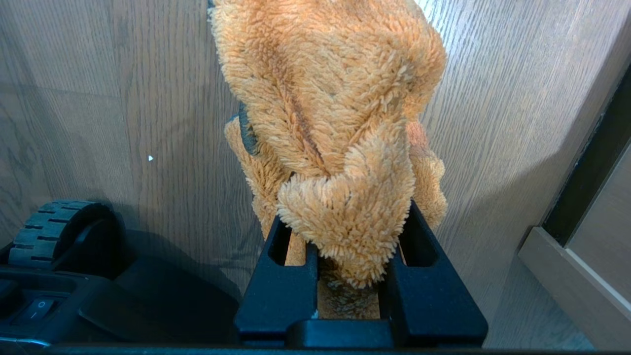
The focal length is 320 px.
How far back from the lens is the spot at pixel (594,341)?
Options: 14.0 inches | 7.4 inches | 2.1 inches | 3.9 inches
14.0 inches
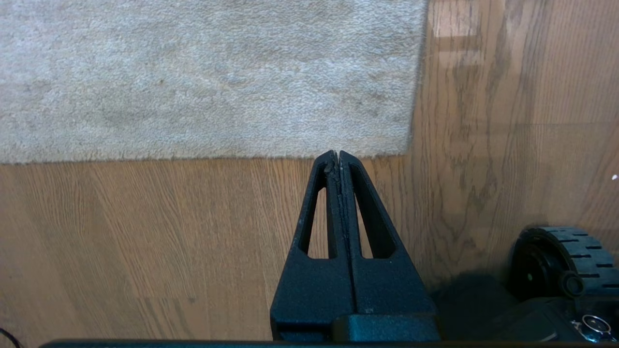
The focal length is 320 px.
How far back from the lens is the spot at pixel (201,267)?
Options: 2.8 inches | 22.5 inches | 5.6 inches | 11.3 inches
22.5 inches
